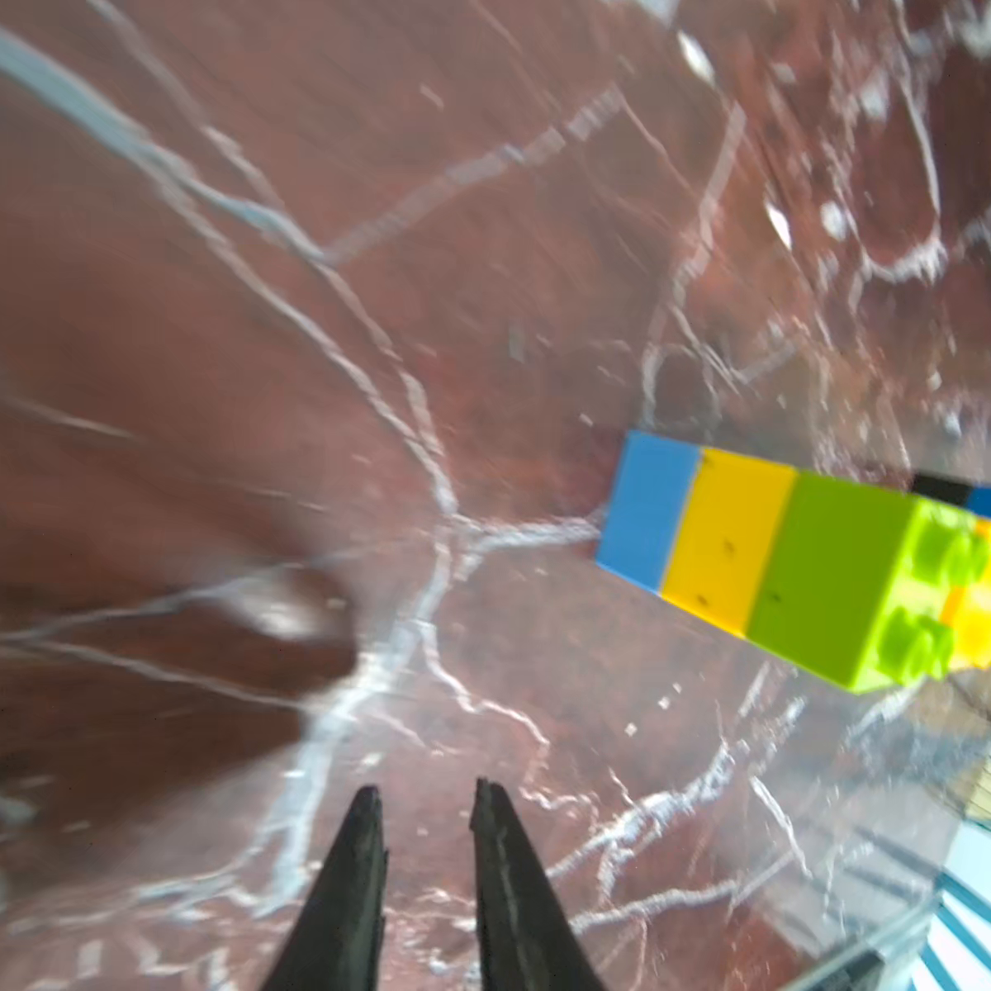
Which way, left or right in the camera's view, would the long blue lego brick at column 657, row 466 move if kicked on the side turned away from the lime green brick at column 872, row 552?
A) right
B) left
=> A
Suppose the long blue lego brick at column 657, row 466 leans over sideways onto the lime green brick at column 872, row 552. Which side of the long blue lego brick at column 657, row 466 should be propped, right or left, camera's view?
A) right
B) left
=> A
